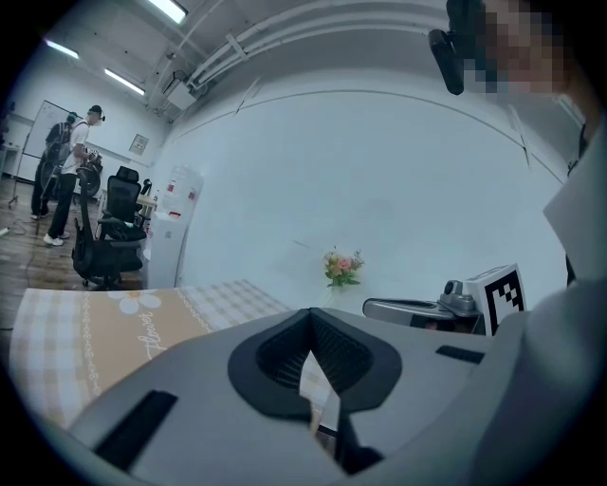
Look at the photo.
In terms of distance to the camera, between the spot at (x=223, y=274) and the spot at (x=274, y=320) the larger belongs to the spot at (x=223, y=274).
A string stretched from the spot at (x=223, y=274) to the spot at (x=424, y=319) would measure one hundred one centimetres.
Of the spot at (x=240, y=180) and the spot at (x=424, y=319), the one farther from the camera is the spot at (x=240, y=180).
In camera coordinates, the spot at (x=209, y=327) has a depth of thirty-four centimetres.
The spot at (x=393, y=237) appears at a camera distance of fifty-four centimetres.
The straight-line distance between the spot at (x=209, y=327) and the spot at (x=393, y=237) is seventy-three centimetres.
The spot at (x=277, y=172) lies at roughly eighty-one centimetres from the camera.
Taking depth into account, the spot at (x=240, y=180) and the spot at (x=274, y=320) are one hundred five centimetres apart.
